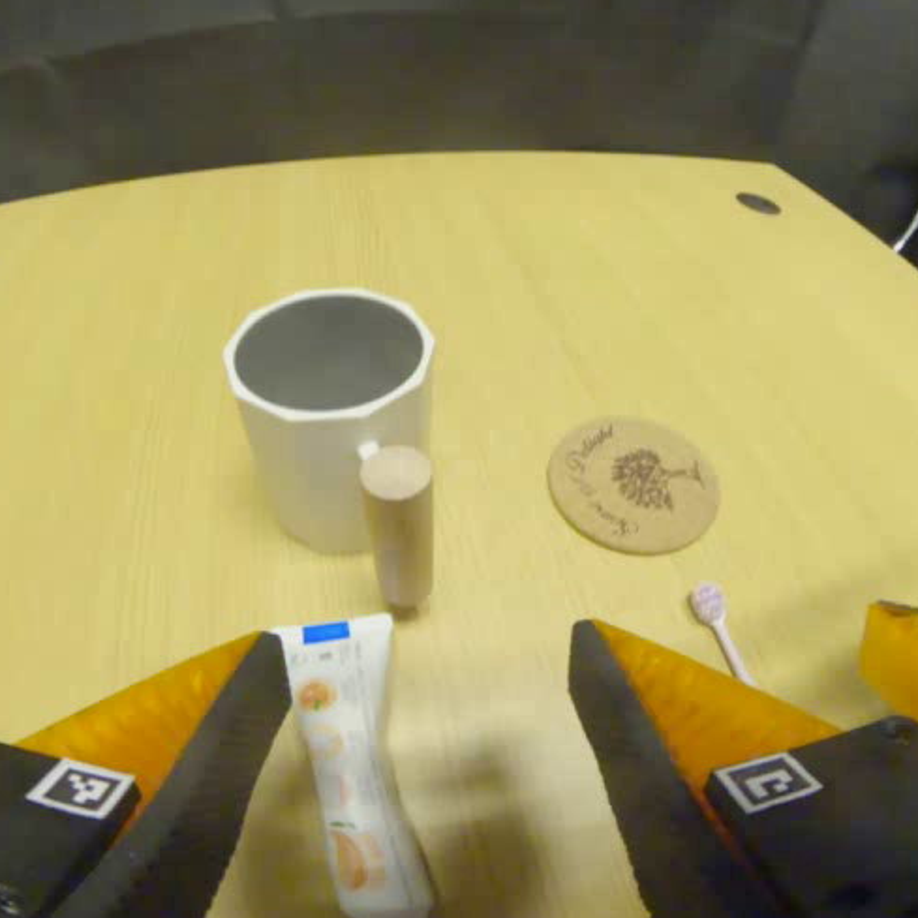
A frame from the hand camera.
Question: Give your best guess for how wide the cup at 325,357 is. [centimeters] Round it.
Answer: Roughly 7 centimeters.

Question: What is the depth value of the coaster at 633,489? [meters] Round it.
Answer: Roughly 0.30 meters.

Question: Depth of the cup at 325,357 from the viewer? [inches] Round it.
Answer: Roughly 11 inches.

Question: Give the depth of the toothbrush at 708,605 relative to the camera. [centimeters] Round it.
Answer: Roughly 24 centimeters.

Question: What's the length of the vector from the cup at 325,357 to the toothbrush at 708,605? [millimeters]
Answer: Roughly 222 millimeters.

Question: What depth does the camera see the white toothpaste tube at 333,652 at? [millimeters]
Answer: Roughly 219 millimeters.

